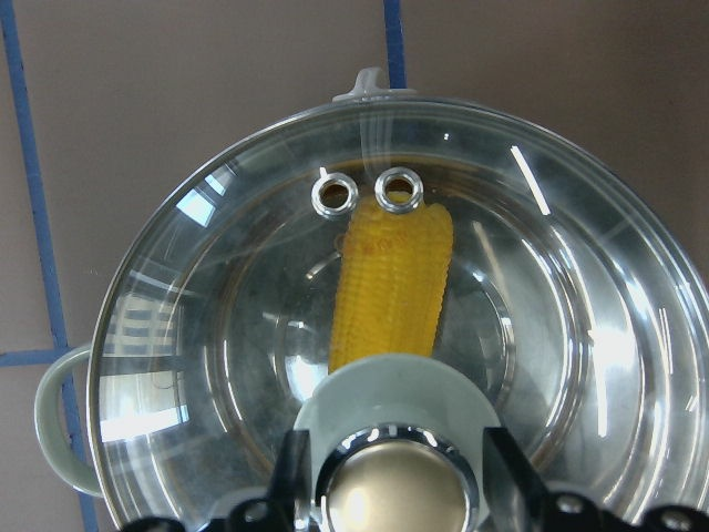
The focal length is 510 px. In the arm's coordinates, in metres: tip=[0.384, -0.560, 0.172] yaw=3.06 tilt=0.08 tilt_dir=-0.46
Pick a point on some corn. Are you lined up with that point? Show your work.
Corn: at (394, 254)
Where the gripper would land: (395, 455)
Gap right in the image ~ 0.000 m
Gap up in the image ~ 0.059 m
Image right, in the arm's axes = (cos(yaw), sin(yaw)) = (cos(3.06), sin(3.06)) = (-0.997, 0.082)
Image up, in the arm's axes = (-sin(yaw), cos(yaw)) = (-0.082, -0.997)
Move = gap right * image right + gap up * image up = 0.000 * (-0.997, 0.082) + 0.059 * (-0.082, -0.997) = (-0.005, -0.059) m
New position = tip + move = (0.384, -0.560) + (-0.005, -0.059) = (0.379, -0.619) m
Distance to move = sqrt((-0.005)**2 + (-0.059)**2) = 0.059 m
Lined up (within 0.02 m)? 0.059 >= 0.02, so no
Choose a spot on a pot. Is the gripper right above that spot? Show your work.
Pot: at (574, 315)
Where the gripper would land: (395, 455)
Gap right in the image ~ 0.088 m
Gap up in the image ~ 0.027 m
Image right, in the arm's axes = (cos(yaw), sin(yaw)) = (cos(3.06), sin(3.06)) = (-0.997, 0.082)
Image up, in the arm's axes = (-sin(yaw), cos(yaw)) = (-0.082, -0.997)
Move = gap right * image right + gap up * image up = 0.088 * (-0.997, 0.082) + 0.027 * (-0.082, -0.997) = (-0.090, -0.020) m
New position = tip + move = (0.384, -0.560) + (-0.090, -0.020) = (0.294, -0.580) m
Distance to move = sqrt((-0.090)**2 + (-0.020)**2) = 0.092 m
Lined up (within 0.02 m)? 0.092 >= 0.02, so no
